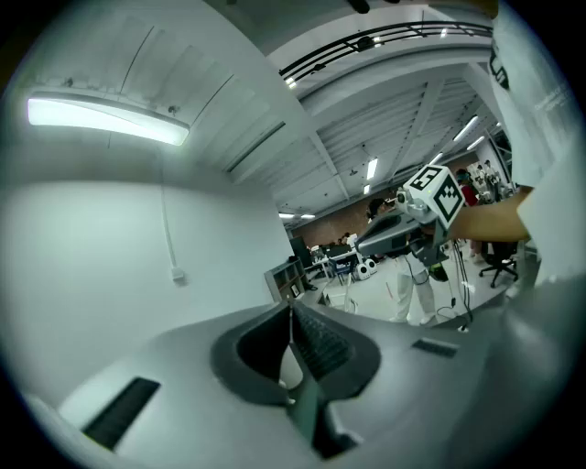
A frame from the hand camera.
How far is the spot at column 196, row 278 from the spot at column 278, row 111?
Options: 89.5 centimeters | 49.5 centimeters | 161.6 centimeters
161.6 centimeters

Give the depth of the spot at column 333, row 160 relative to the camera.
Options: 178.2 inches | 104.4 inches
104.4 inches

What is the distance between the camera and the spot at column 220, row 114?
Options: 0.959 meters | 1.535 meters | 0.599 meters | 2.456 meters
0.959 meters

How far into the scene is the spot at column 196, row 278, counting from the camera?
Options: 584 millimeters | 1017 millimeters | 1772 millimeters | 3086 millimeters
1017 millimeters

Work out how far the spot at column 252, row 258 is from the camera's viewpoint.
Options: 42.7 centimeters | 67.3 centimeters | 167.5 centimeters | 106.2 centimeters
167.5 centimeters

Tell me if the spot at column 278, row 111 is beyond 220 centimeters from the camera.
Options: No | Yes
No

